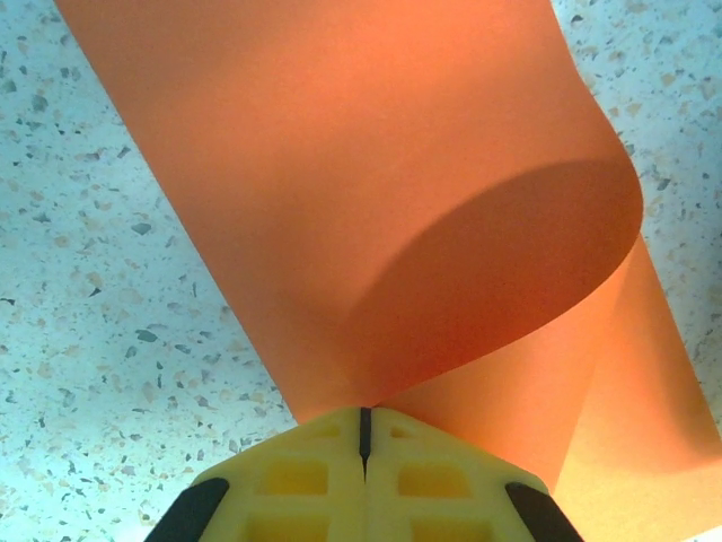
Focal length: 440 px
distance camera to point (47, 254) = 4.1 inches
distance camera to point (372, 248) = 4.0 inches
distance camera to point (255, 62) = 3.8 inches
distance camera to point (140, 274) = 4.1 inches
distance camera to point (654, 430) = 4.4 inches
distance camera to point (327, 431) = 3.1 inches
